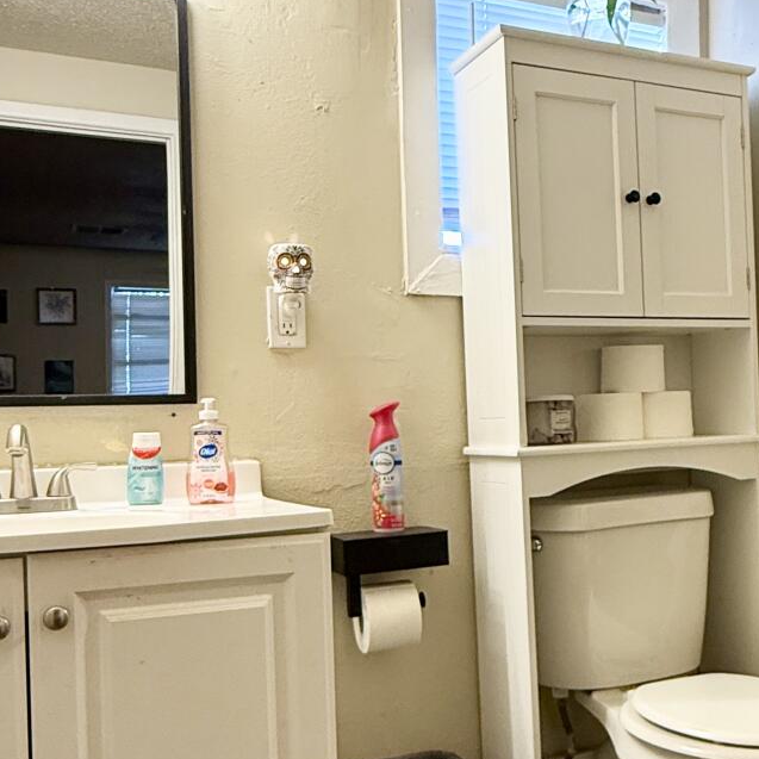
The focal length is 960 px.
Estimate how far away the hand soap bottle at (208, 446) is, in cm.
163.9
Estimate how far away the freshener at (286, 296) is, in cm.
179.8
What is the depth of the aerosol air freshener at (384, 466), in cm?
183.6
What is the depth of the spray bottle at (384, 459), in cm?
183.6
